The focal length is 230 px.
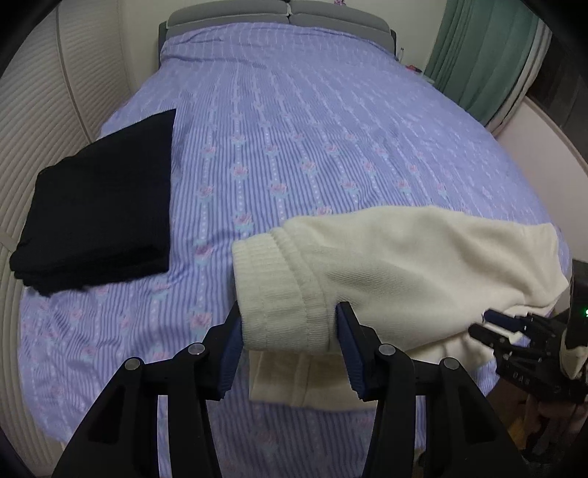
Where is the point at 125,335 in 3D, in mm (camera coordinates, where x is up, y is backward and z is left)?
(-98, -193, 188)

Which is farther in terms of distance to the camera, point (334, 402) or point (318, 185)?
point (318, 185)

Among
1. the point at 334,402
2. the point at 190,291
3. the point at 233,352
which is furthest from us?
the point at 190,291

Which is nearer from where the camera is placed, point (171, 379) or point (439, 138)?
point (171, 379)

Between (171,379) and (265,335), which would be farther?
(265,335)

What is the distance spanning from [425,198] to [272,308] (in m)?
0.340

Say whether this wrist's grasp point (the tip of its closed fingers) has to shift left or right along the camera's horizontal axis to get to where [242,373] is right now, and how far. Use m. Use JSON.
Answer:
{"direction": "left", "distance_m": 0.048}

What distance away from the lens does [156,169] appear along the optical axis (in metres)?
0.270

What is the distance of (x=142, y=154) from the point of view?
270 mm

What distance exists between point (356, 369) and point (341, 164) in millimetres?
329

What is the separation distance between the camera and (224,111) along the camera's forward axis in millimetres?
403

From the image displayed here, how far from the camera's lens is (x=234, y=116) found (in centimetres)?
39.3

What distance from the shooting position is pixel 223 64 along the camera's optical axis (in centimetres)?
63.2

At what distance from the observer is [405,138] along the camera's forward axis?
0.417m

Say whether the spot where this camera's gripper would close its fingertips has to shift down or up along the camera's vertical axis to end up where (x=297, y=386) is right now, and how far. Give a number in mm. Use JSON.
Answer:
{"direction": "down", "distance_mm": 81}

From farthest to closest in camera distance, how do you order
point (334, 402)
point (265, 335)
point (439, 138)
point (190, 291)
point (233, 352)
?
point (439, 138) > point (190, 291) > point (334, 402) > point (265, 335) > point (233, 352)

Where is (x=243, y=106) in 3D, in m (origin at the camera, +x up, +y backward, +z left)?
(0.312, -0.418, 0.104)

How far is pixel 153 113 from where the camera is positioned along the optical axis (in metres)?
0.407

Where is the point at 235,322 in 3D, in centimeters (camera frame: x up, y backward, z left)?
(-3.3, -9.6, 2.5)

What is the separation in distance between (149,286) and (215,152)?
23.2cm

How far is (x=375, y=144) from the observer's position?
1.267ft

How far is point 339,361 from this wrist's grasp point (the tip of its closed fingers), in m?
0.080

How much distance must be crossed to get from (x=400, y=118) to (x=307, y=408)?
636 millimetres

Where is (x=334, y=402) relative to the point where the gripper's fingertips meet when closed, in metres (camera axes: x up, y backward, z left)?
(-0.096, -0.029, -0.037)

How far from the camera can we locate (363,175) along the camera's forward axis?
13.18 inches

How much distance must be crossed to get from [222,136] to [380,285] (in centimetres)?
36.1

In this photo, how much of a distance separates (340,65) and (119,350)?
3.591ft
